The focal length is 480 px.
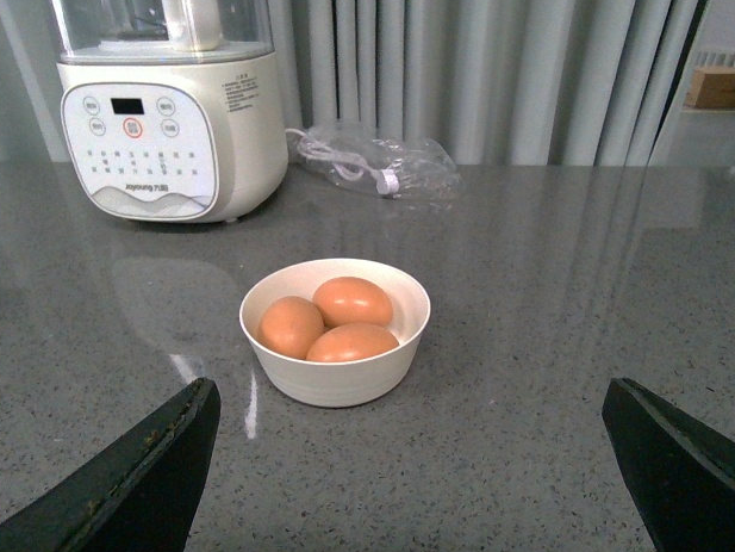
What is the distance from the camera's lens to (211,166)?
44.9cm

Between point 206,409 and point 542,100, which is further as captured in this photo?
point 542,100

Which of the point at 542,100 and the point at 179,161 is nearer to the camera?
the point at 179,161

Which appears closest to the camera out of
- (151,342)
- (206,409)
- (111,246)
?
(206,409)

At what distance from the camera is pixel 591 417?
0.27 meters

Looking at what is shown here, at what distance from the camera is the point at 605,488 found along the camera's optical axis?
0.23 meters

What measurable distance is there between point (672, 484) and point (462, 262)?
0.37m

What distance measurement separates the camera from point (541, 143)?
0.71 meters

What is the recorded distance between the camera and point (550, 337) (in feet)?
1.11

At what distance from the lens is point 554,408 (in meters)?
0.28

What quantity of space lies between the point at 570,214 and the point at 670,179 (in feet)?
0.69

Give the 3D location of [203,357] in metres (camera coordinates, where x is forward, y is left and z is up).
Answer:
(0.323, 0.113, -0.056)

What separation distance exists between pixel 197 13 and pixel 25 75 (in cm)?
44.1

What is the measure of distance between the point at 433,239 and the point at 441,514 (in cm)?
30.9

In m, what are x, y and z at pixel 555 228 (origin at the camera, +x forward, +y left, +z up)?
(0.511, -0.202, 0.051)

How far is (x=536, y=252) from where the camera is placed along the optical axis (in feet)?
1.51

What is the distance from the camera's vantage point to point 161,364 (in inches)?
12.48

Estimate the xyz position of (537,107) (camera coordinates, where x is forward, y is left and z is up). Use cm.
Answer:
(69.0, -24.7, 24.3)

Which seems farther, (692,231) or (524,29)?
(524,29)

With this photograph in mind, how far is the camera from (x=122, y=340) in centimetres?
34.0

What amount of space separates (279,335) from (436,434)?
10.7 cm

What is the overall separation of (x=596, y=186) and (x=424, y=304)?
0.45 metres

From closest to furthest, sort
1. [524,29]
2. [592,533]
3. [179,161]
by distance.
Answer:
1. [592,533]
2. [179,161]
3. [524,29]
